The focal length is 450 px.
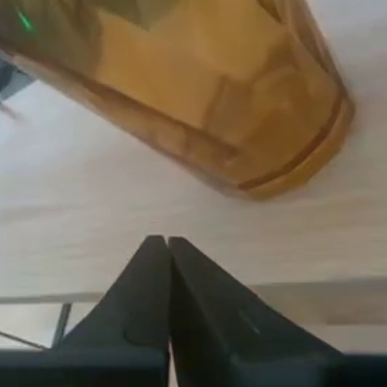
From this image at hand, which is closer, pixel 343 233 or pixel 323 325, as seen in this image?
pixel 343 233

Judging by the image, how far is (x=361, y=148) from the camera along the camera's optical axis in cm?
15.2

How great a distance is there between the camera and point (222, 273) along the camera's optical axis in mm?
85

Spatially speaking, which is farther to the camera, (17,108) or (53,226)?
(17,108)

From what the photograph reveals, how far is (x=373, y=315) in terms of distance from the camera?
269 millimetres

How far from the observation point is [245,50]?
11.9 centimetres

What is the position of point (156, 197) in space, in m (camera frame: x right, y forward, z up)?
(-0.017, 0.202, -0.002)

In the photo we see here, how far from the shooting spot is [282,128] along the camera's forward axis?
0.455ft

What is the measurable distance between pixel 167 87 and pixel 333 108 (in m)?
0.060

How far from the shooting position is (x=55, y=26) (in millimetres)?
95

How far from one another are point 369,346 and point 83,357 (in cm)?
26.1

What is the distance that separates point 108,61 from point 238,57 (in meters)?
0.035

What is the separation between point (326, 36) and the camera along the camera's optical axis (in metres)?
0.183

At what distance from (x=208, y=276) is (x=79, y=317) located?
0.366 metres

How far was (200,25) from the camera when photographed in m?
0.109

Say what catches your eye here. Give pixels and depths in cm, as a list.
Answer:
- tumbler (142,42): 10.5 cm

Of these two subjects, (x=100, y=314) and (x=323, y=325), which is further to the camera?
(x=323, y=325)

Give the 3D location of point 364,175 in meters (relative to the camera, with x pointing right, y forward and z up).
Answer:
(0.052, 0.146, 0.006)
